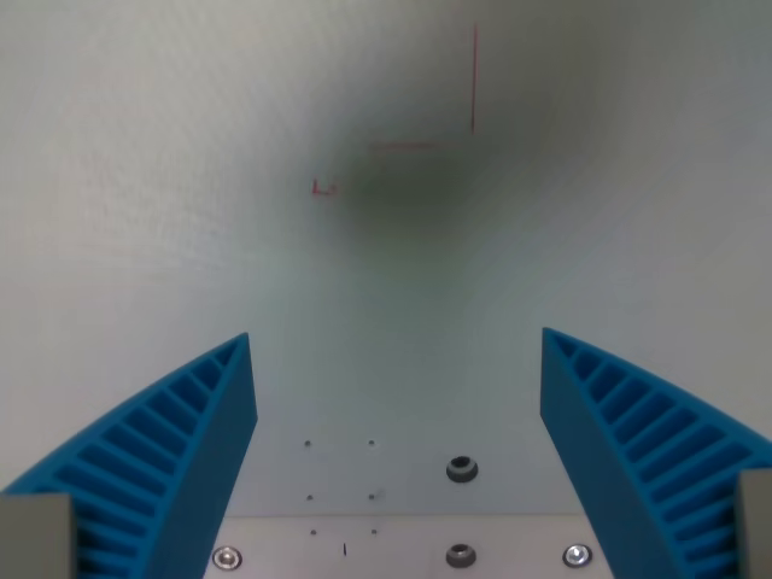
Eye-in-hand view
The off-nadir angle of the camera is 20 deg.
